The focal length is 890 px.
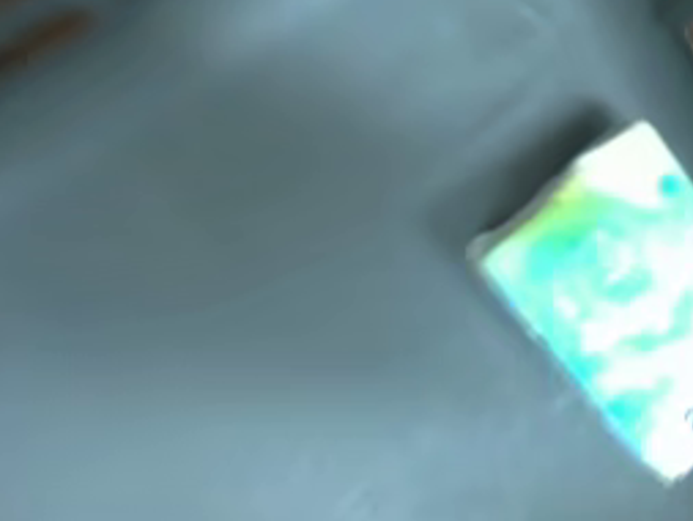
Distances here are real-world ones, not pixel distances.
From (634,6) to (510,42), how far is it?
1.28 inches

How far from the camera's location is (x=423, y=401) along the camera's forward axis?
0.229 metres

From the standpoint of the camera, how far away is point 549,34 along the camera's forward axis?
0.228 meters

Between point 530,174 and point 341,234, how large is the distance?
1.99 inches

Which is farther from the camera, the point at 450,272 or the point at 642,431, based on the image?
the point at 450,272

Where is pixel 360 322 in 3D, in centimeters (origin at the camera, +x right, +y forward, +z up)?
(0.4, 22.9, -1.6)

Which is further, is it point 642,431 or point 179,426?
point 179,426

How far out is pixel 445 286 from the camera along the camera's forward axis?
9.02 inches

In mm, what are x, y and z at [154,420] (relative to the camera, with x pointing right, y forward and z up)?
(-45, 229, -39)

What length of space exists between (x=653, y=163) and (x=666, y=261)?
23 mm

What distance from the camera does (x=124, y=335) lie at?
0.752ft

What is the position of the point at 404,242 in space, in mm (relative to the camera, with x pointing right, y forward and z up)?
(15, 229, 4)

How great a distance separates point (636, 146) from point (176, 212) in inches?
4.36

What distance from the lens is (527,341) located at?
229 mm

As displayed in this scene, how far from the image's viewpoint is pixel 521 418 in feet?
0.752

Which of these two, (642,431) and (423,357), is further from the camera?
(423,357)

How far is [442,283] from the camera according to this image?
229 millimetres

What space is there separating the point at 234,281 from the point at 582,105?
0.323 ft

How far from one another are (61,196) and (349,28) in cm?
7.8

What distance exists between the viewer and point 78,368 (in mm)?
229

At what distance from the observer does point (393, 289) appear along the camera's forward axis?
229mm
